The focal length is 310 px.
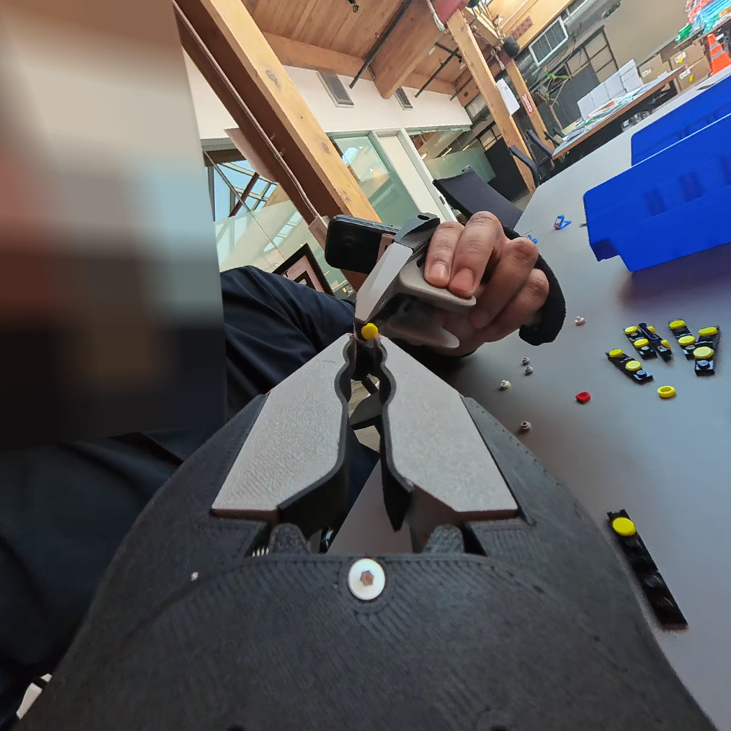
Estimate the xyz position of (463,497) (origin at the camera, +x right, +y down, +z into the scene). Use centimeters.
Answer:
(2.1, 2.9, 6.7)

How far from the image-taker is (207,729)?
36 mm

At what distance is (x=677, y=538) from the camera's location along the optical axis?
13.4cm

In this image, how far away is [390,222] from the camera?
4554 millimetres

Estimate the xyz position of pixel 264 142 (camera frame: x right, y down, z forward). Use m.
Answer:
(-0.340, -0.749, 1.045)

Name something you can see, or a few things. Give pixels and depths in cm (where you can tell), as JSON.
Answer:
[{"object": "black strip", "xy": [645, 573], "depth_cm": 12.9}, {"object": "yellow ring", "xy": [667, 392]}, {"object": "grey table", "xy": [595, 457], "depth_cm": 18.6}]

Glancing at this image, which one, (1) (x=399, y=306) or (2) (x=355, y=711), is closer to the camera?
(2) (x=355, y=711)

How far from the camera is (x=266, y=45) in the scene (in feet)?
3.36

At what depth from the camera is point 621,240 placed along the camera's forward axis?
313mm

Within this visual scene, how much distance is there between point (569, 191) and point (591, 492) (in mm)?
1082

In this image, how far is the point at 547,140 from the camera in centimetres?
488.7

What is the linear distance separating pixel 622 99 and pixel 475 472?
3.45m

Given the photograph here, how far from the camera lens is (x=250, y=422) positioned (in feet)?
0.28

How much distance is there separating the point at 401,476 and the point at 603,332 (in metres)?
0.30

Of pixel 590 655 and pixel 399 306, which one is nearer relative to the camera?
pixel 590 655

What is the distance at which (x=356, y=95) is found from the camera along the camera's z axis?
409.7 cm

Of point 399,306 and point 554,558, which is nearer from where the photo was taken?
point 554,558

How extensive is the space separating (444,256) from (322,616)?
17.9 cm
